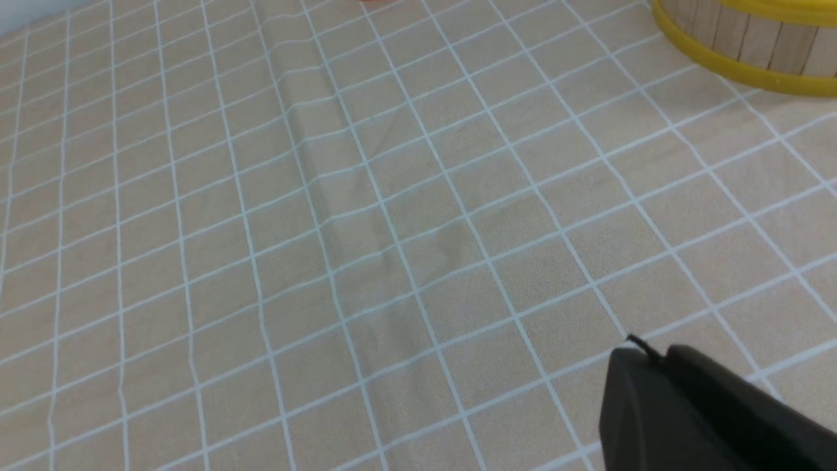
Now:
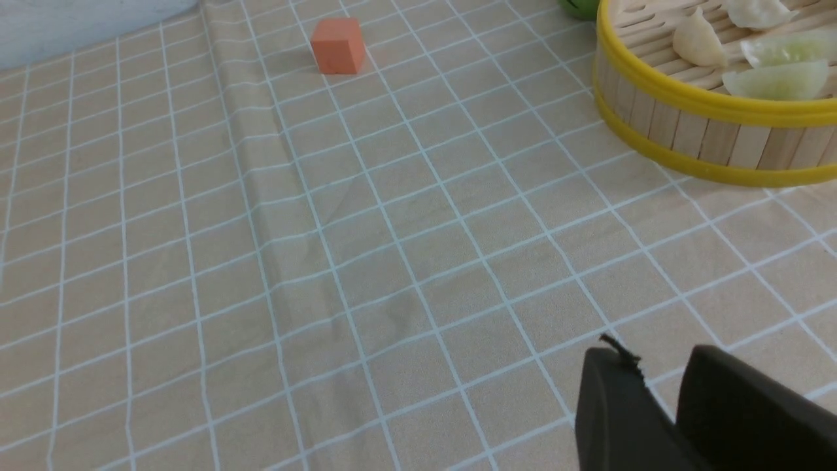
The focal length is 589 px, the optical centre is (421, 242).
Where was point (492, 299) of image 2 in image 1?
[545, 227]
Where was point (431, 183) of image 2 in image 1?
[478, 110]
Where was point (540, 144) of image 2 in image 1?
[594, 62]
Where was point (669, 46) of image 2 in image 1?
out of view
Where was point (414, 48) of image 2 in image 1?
out of view
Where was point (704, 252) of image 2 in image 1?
[774, 170]
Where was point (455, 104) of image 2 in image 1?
[501, 24]
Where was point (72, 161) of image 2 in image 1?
[119, 104]
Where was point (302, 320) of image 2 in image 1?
[353, 254]
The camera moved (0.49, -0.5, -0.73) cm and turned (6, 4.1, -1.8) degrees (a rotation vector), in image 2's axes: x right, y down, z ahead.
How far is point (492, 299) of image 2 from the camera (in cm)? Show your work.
Same point in image 1: (545, 227)
Lens distortion: small
With the camera's turn undone = (545, 227) rotated by (-6, -4.1, 1.8) degrees = (501, 292)
Parallax in x = 501 − 492 = 9 px, too small to triangulate
Depth by eye ≈ 37.4 cm
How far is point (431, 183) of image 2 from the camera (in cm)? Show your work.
Same point in image 1: (478, 110)
Lens distortion: small
With the camera's turn undone = (478, 110) rotated by (-6, -4.1, 1.8) degrees = (438, 175)
Parallax in y = 175 − 183 = -8 px, too small to triangulate
Depth by eye ≈ 44.5 cm
